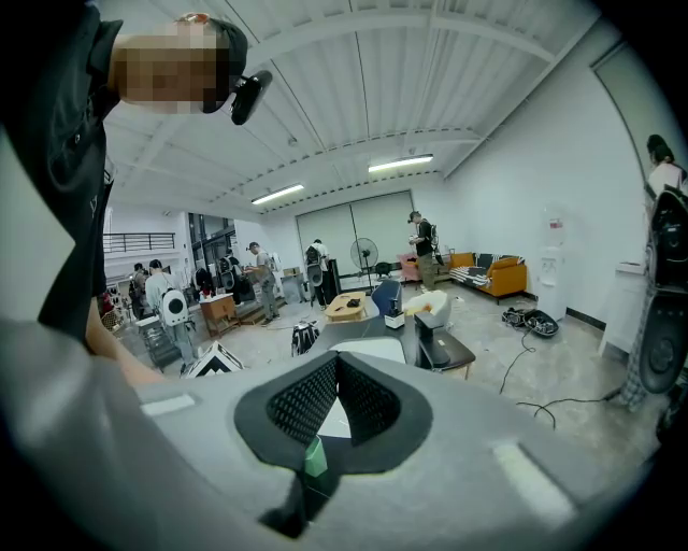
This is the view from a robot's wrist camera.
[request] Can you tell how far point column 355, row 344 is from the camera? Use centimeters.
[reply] about 67.4 cm
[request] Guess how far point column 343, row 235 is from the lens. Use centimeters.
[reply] about 471.5 cm
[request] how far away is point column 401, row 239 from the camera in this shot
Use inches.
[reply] about 175.4 in
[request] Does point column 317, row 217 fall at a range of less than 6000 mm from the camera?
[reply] yep
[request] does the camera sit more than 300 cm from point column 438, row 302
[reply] nope
